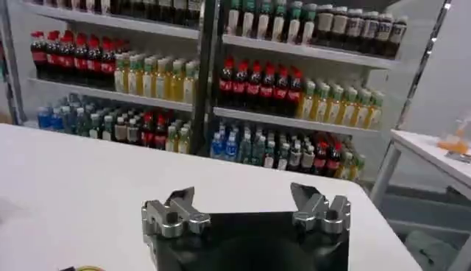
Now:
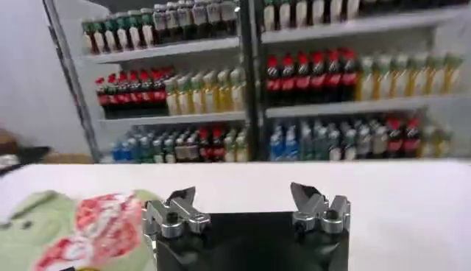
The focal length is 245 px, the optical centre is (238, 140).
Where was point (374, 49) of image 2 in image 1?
[318, 75]
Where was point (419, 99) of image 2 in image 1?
[345, 128]
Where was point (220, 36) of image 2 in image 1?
[181, 24]
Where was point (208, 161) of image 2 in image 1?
[149, 146]
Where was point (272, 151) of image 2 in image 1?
[213, 148]
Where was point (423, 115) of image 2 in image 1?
[345, 142]
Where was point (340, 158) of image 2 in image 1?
[273, 166]
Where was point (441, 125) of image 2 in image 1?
[357, 153]
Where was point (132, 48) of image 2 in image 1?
[84, 9]
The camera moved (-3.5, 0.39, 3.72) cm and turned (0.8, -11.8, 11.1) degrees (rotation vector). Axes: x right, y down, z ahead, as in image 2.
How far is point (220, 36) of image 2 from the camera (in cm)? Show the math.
In image 1: (181, 24)
Lens distortion: small
With the camera's turn undone = (181, 24) rotated by (-0.8, 11.8, -11.1) degrees = (212, 40)
Shift in x = 212 - 220 = -8 px, too small to triangulate
Estimated depth ≈ 121.5 cm
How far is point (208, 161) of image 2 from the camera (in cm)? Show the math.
In image 1: (149, 146)
Lens distortion: small
With the camera's turn undone = (149, 146) rotated by (-0.8, 11.8, -11.1) degrees = (205, 160)
Shift in x = 205 - 208 = -3 px, too small to triangulate
Estimated depth ≈ 140.1 cm
